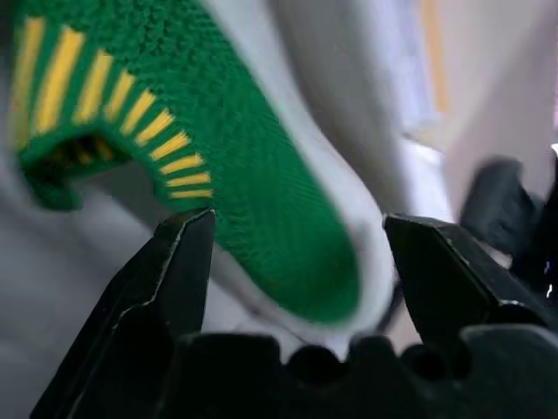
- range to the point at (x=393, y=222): 101 millimetres
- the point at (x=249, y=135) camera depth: 100 millimetres
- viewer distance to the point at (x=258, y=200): 109 millimetres
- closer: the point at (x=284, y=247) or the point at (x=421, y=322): the point at (x=421, y=322)
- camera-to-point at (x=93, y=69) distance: 74 millimetres
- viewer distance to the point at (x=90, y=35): 71 millimetres
